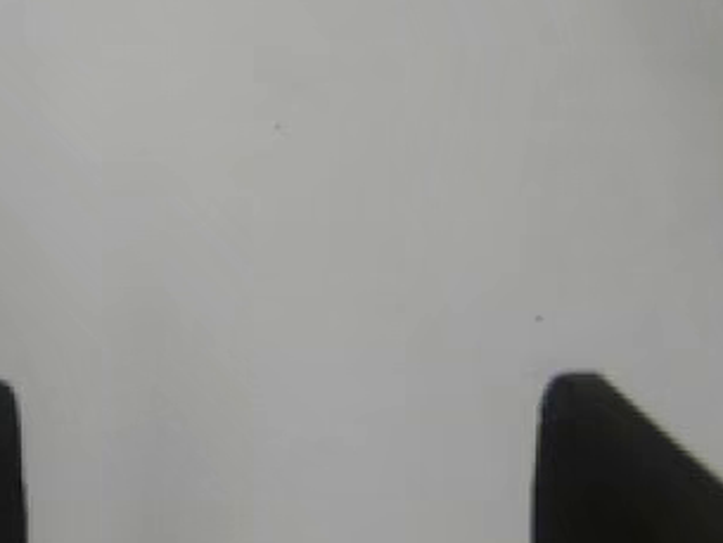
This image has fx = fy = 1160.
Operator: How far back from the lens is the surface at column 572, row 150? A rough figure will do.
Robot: It's about 42 centimeters away.
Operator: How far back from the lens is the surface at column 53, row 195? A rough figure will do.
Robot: It's about 37 centimeters away.
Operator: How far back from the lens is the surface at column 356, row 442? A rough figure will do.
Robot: It's about 34 centimeters away.
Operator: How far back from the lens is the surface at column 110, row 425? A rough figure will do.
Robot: It's about 33 centimeters away.
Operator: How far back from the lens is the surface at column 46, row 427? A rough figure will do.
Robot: It's about 33 centimeters away.
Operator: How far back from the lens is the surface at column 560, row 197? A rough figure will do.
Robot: It's about 40 centimeters away.
